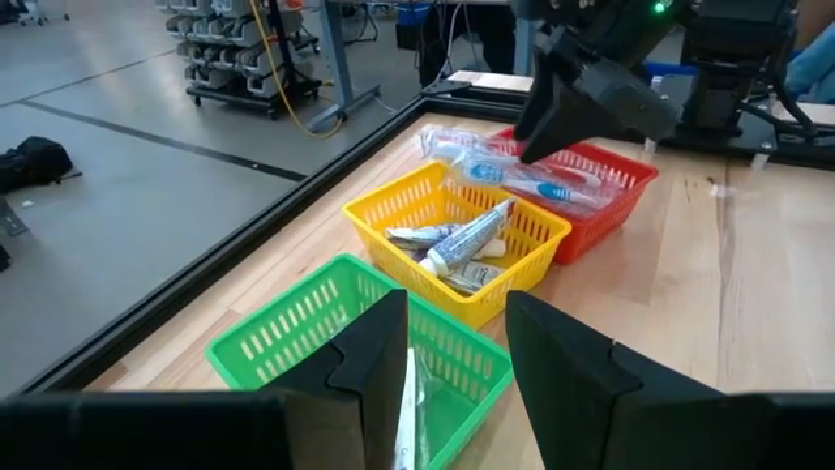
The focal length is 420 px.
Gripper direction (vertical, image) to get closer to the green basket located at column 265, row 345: down.
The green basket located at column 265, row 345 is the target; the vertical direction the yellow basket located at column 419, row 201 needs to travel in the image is down.
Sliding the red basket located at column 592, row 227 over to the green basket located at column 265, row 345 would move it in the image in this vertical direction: down.
